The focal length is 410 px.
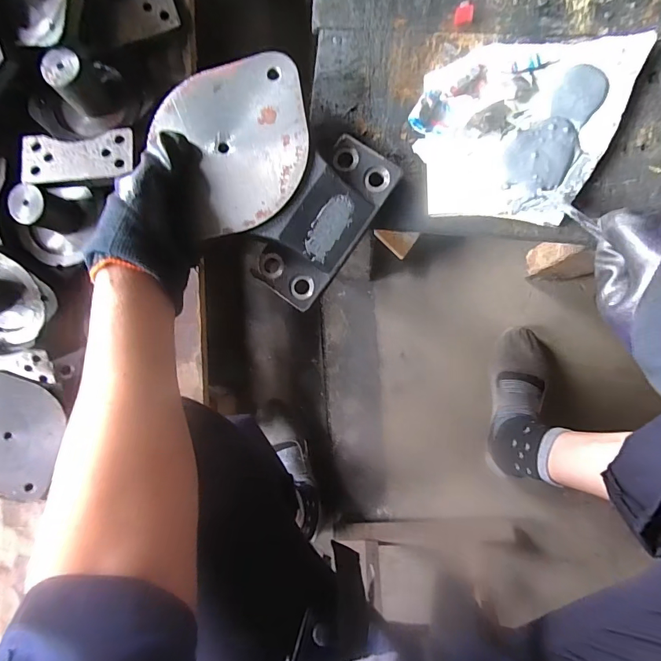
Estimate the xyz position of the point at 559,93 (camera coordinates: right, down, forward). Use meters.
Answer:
(0.186, -0.192, 0.329)

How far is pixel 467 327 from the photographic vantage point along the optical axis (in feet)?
2.165

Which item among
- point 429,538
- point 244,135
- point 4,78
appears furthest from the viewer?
point 429,538

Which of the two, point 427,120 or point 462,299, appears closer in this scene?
point 427,120

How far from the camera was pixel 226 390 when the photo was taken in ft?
2.213

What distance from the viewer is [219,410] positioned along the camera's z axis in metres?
0.630

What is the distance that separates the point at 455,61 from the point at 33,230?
58.2cm

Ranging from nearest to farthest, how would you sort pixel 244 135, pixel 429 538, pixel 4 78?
pixel 244 135 → pixel 4 78 → pixel 429 538

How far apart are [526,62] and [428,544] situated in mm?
653

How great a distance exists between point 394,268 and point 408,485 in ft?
1.192

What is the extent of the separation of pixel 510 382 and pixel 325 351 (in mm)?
294

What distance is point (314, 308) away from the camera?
69.1 centimetres

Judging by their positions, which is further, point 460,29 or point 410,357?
point 410,357

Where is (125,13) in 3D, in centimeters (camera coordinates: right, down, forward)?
(-26.5, -41.0, 52.4)

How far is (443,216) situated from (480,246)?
0.320 metres

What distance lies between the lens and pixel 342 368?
27.26 inches

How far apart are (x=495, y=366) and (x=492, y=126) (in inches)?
15.94

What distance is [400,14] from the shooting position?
0.356m

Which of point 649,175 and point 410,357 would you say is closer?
point 649,175

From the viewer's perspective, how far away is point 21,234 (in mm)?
561

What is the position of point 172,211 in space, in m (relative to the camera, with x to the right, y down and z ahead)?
(-0.125, -0.094, 0.319)

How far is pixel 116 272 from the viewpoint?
28.2 centimetres

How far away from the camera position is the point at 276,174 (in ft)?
1.058
